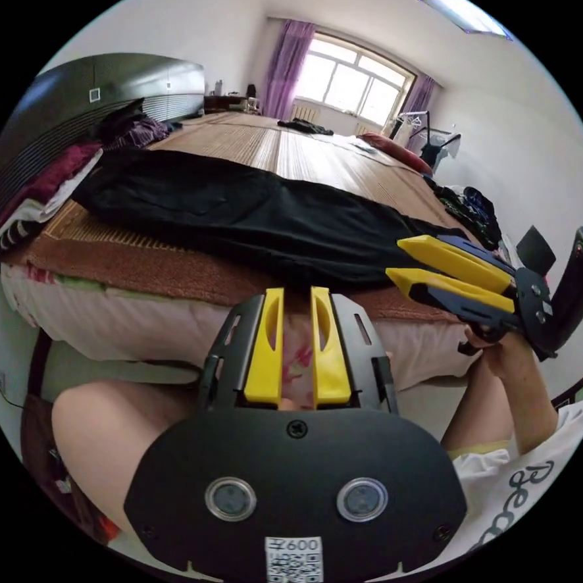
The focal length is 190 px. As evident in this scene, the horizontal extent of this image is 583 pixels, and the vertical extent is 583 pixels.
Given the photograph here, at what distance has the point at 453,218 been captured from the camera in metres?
0.985

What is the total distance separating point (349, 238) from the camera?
448 millimetres

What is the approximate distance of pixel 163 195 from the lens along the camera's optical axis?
371 mm

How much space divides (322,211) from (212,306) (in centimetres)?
39.6

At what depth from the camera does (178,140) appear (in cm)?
76.5

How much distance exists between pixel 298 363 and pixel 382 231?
46.2cm

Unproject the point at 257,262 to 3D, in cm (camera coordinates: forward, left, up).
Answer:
(33.7, 6.3, 5.4)

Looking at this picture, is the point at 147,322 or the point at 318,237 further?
the point at 318,237

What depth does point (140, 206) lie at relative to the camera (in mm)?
322

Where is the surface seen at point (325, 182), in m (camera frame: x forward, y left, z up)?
(0.715, -0.145, 0.470)

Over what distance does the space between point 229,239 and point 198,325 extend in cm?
17.3

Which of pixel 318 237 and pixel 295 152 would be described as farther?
pixel 295 152

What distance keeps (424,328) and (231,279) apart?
45.2 cm

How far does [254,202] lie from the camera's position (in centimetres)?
43.6

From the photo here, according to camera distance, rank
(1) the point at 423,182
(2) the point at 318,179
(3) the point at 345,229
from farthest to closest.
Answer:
(1) the point at 423,182, (2) the point at 318,179, (3) the point at 345,229

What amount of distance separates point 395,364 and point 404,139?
6079 mm

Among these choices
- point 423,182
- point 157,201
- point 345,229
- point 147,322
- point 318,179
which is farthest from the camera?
point 423,182

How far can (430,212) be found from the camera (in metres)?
0.927

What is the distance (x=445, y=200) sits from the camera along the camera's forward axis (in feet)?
3.731

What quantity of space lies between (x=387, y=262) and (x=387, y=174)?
1.250m

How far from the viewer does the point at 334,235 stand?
43.7cm

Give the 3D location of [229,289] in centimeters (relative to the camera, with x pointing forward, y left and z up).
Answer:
(31.0, 10.6, 0.3)

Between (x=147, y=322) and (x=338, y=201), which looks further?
(x=338, y=201)
